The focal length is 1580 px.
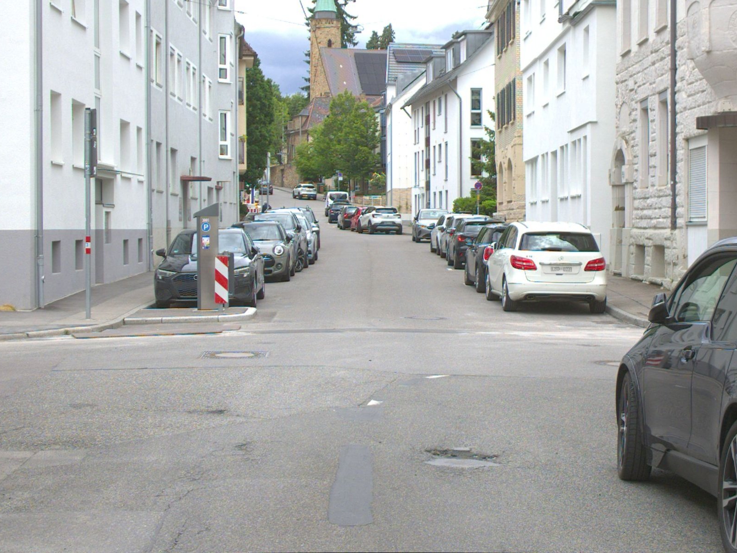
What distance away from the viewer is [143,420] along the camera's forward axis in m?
13.0

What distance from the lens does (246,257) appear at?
83.4 ft

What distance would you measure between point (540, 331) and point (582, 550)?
1555 centimetres

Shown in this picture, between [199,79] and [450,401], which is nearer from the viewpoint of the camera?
[450,401]

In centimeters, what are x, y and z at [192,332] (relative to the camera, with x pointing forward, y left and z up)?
(2205, 245, -78)

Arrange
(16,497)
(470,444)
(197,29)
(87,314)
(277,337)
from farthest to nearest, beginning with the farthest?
(197,29) → (87,314) → (277,337) → (470,444) → (16,497)

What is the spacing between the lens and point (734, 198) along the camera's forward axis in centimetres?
2584

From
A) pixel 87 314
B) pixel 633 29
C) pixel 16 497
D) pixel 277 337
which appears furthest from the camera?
pixel 633 29

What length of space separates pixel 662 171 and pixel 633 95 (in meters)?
3.09

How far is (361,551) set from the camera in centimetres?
768

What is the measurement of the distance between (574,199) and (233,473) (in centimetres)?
3770

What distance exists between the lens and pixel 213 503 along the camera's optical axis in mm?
9135

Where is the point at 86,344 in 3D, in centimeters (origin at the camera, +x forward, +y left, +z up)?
(2083, 372, -89)

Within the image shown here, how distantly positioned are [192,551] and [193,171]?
40.2 meters

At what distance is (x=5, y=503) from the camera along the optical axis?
9.38 m

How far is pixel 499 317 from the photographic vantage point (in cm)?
2612

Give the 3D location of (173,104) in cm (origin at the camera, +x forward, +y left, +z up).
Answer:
(4328, 534, 467)

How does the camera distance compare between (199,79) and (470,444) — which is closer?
(470,444)

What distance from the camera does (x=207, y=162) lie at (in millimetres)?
52261

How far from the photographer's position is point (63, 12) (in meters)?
27.7

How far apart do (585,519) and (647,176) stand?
87.3 ft

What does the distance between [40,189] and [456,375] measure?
11.8 m

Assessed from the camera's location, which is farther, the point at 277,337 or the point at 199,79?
the point at 199,79
